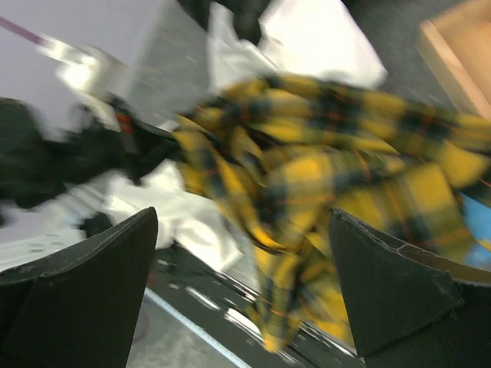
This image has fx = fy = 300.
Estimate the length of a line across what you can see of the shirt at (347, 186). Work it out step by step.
True span ≈ 34.6 cm
Opposite edges: (248, 236), (484, 118)
Span in the image = √((484 − 248)² + (236 − 118)²) = 264 px
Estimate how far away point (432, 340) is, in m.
0.070
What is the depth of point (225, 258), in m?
0.554
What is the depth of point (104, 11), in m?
0.708
